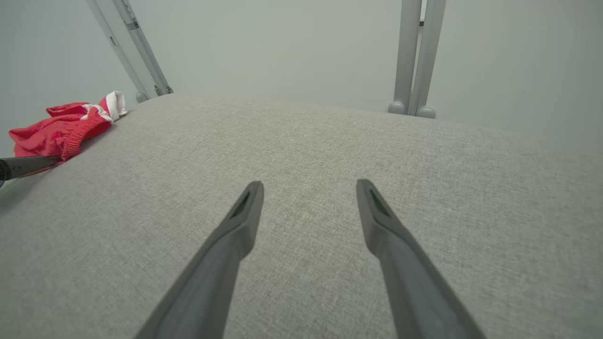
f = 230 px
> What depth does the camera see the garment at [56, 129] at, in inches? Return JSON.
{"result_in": 12.6}
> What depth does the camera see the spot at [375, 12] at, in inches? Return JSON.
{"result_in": 19.0}
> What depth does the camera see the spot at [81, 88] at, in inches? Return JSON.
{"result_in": 31.7}
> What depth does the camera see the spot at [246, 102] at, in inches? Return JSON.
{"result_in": 14.8}
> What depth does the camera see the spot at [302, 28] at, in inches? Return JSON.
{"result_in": 23.0}
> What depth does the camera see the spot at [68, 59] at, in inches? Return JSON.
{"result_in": 29.8}
